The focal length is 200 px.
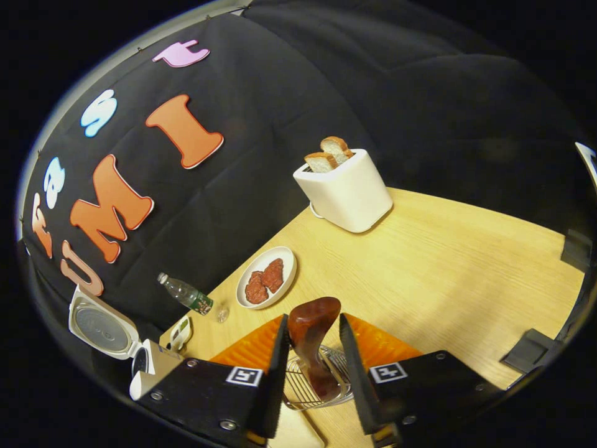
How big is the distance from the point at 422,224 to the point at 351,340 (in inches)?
11.46

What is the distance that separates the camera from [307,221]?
589mm

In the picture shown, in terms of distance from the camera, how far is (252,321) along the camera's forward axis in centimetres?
38.4

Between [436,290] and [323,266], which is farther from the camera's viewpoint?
[323,266]

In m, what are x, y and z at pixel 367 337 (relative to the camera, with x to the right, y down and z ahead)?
(0.043, 0.081, 0.100)

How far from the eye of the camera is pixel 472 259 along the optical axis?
0.624ft

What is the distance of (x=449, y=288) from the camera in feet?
0.623

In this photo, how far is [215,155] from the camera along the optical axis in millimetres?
547

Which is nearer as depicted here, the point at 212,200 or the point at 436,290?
the point at 436,290

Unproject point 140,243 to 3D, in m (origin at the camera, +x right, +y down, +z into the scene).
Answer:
(-0.558, 0.072, 0.529)

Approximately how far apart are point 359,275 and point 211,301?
14.82 inches

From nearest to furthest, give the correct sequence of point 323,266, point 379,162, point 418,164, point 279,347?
point 279,347 → point 323,266 → point 418,164 → point 379,162

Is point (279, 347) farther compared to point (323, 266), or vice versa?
point (323, 266)

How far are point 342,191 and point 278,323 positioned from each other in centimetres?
25.5

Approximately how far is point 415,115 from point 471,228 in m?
0.439

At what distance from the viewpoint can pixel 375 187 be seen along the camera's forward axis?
1.093ft

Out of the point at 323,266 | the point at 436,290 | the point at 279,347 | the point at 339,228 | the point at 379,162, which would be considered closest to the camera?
the point at 279,347

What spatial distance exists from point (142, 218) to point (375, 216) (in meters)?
0.686

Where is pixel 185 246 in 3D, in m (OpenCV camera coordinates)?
(-0.391, 0.086, 0.599)

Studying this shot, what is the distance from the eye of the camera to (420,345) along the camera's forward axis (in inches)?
6.22

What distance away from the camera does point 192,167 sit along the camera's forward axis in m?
0.532

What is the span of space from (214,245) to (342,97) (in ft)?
2.501

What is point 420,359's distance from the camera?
0.196ft
